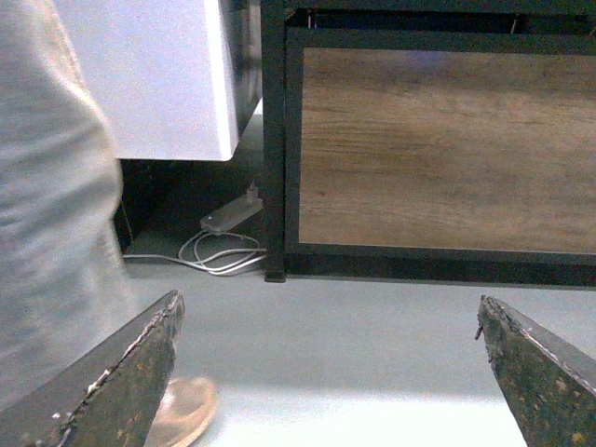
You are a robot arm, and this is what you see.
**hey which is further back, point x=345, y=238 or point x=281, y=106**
Depth comparison of point x=345, y=238 and point x=281, y=106: the farther is point x=345, y=238.

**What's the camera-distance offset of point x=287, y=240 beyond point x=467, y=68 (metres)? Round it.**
Along the viewing axis, point x=287, y=240 lies beyond point x=467, y=68 by 0.19 m.

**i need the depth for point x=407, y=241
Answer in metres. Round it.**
Relative to the camera, point x=407, y=241 sits at a depth of 0.78 m.

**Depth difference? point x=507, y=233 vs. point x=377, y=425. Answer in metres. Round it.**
Seen from the camera, point x=507, y=233 lies further off than point x=377, y=425 by about 0.17 m.

